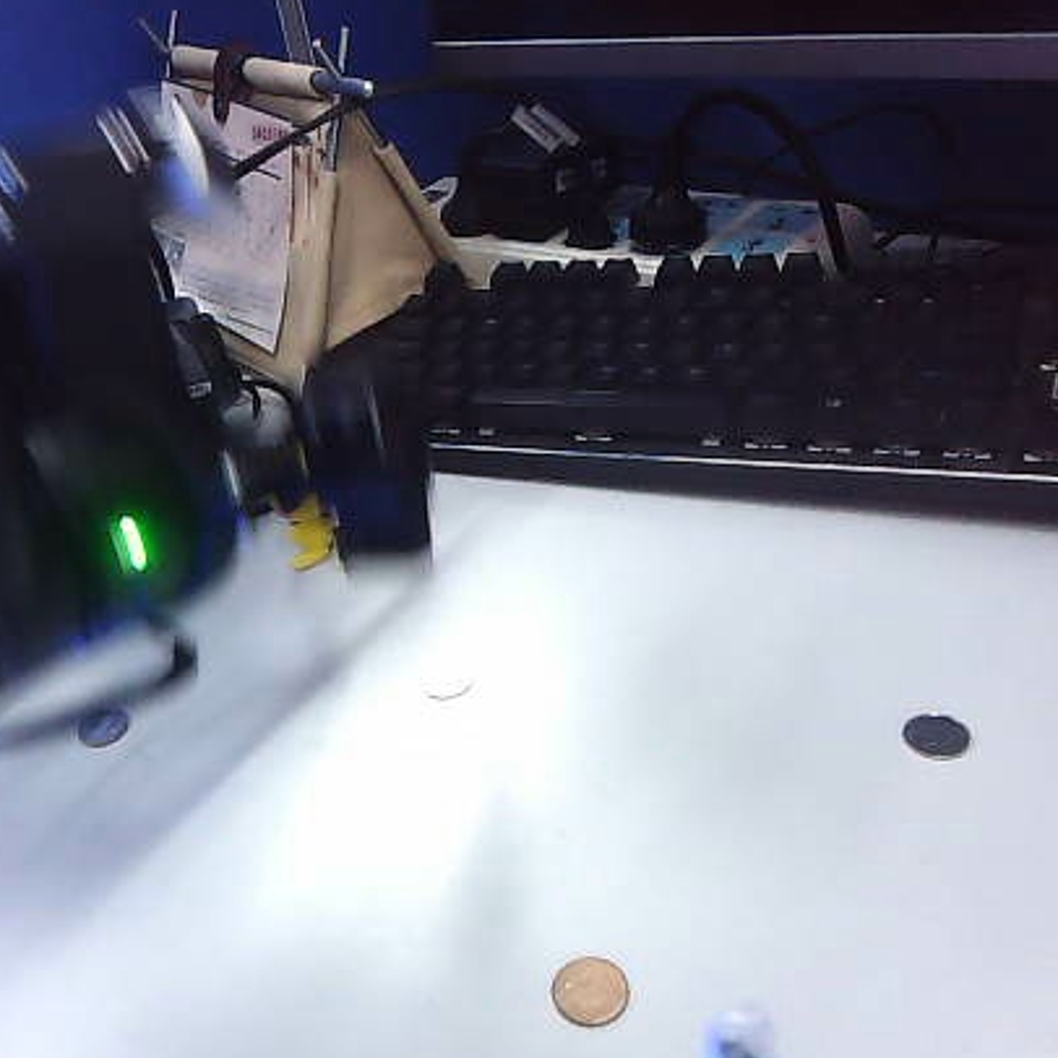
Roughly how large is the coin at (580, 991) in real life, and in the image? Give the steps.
Physical span ≈ 2.1 cm
Opposite edges: (551, 991), (631, 991)
Apparent span = 631 - 551 = 80 px
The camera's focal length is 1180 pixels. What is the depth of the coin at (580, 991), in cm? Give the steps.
Depth = focal length × physical span / apparent span = 1180 × 2.1 / 80 = 31.0 cm
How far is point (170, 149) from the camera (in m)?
0.31
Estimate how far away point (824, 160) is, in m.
0.62
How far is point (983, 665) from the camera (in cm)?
38.4
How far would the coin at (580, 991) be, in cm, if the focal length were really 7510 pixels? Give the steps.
Depth = focal length × physical span / apparent span = 7510 × 2.1 / 80 = 197.1 cm
